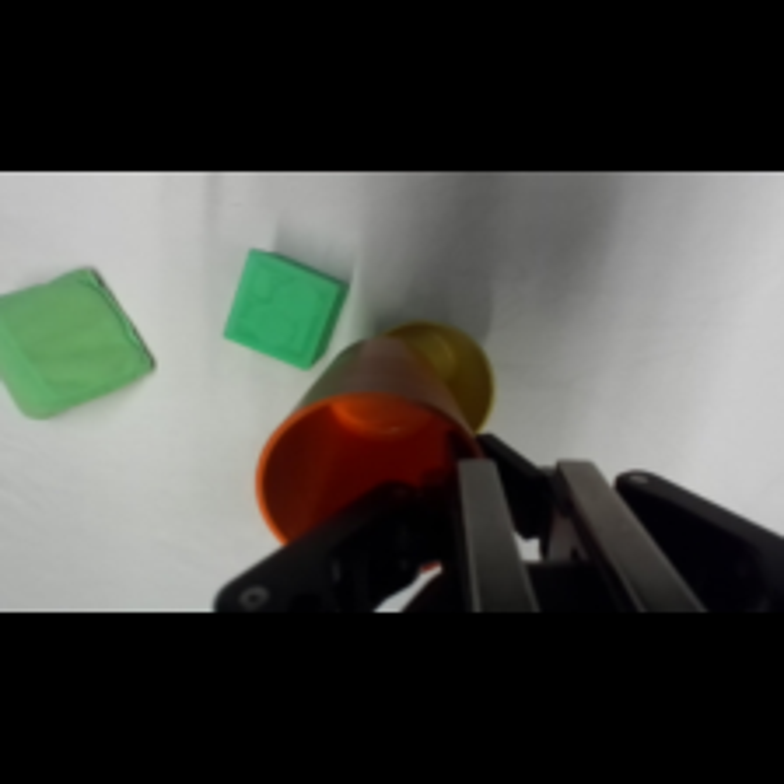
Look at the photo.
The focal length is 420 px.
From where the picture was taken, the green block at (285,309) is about 25.0 cm away.
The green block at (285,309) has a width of 5.7 cm.
